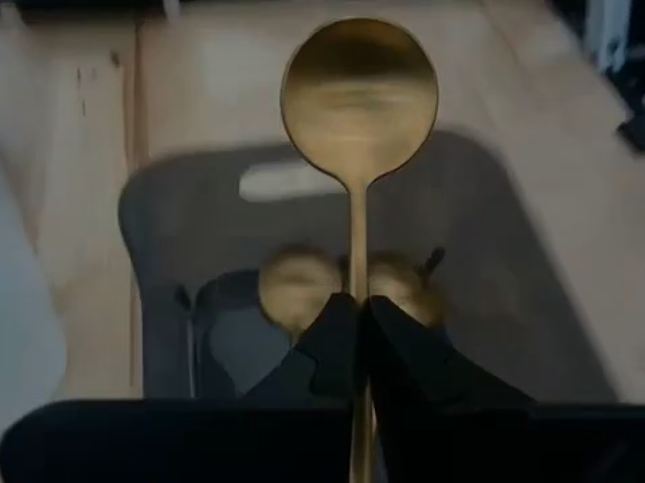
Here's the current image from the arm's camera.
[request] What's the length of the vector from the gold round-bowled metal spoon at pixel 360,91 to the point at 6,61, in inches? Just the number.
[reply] 11.4
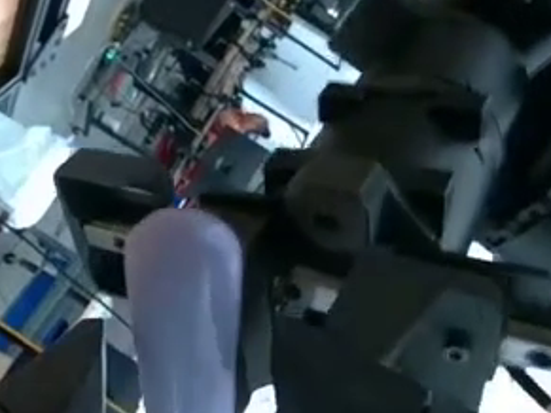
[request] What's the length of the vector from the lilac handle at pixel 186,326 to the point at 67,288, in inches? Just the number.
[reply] 186.0
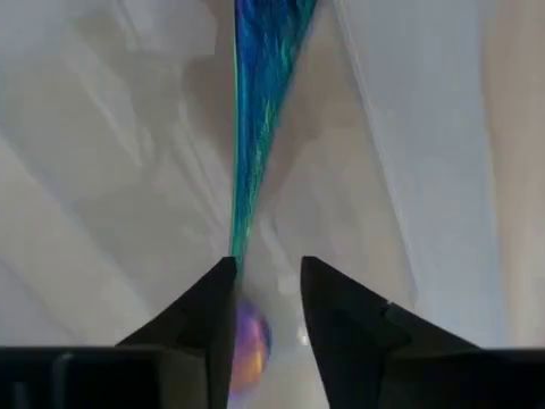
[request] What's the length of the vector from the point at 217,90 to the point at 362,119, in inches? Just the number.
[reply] 2.0
